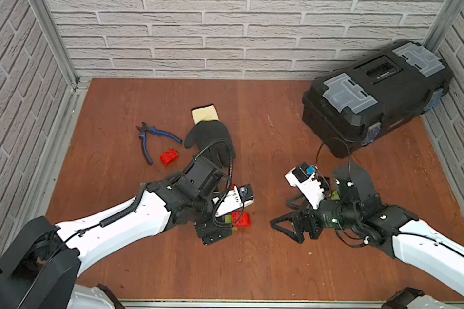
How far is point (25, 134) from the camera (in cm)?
98.1
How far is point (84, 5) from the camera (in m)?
1.048
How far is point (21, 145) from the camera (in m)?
0.967
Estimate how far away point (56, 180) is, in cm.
99.8
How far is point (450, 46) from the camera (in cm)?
106.6
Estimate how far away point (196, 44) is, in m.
1.164
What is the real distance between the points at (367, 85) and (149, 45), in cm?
68.4
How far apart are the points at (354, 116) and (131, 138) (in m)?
0.646
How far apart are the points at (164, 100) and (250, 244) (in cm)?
55.2
